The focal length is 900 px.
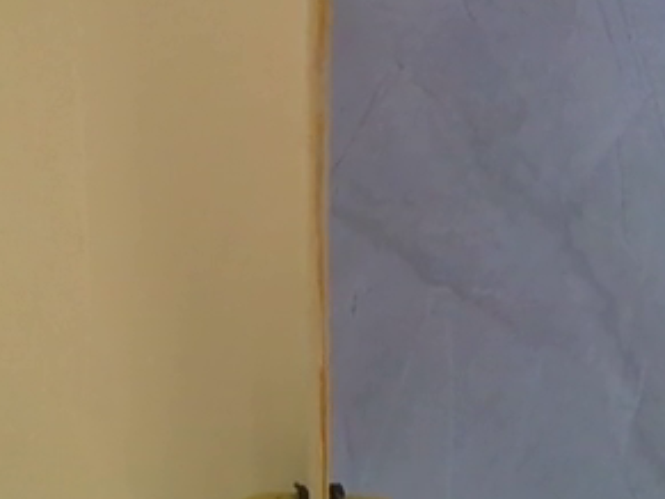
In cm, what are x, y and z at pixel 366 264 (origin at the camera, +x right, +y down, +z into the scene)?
(0.8, 0.4, 22.5)

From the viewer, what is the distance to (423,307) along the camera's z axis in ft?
0.759

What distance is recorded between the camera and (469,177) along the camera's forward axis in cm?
23.2

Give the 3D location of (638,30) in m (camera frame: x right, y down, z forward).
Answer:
(0.084, -0.060, 0.246)

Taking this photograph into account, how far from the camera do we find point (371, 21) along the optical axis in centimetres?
21.9

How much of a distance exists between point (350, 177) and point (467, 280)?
0.139 feet

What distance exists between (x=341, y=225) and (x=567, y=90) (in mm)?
73

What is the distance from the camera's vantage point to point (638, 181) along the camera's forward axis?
251 millimetres

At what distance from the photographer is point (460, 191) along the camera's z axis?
0.232m

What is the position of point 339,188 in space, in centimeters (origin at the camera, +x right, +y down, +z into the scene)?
(0.2, -1.5, 22.0)

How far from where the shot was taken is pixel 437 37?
225 millimetres

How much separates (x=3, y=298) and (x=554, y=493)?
0.159 metres

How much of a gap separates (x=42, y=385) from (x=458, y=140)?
12.0cm

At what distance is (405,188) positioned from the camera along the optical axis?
0.226m

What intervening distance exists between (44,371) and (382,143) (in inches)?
3.99

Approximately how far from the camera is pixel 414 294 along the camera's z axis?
23.0cm

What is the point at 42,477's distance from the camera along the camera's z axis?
16.2 centimetres
